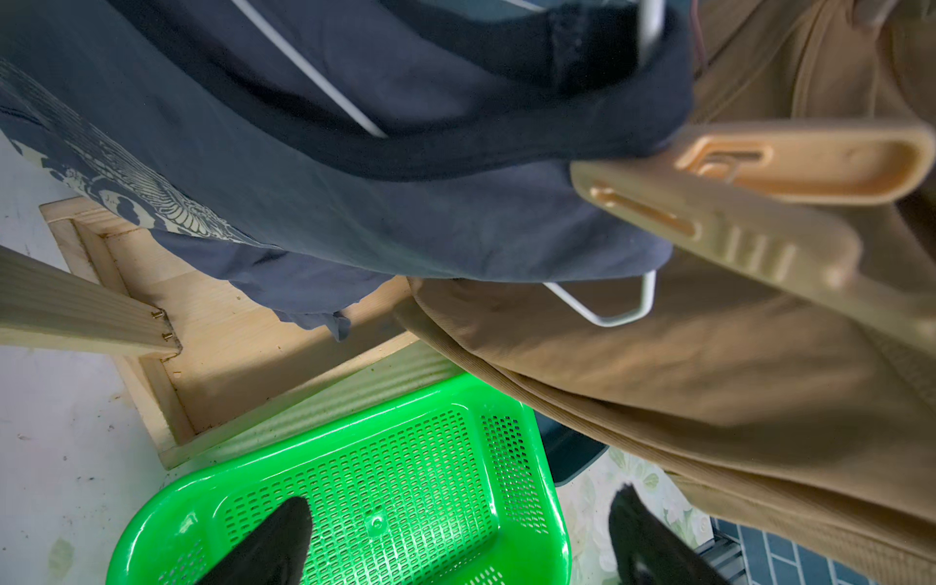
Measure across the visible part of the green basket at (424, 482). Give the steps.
Actual span ≈ 34.2 cm
Opposite edges: (178, 479), (550, 479)
Apparent span = 550 - 178 = 372 px
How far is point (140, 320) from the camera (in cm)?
28.2
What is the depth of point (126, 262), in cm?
33.0
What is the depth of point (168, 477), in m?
0.320
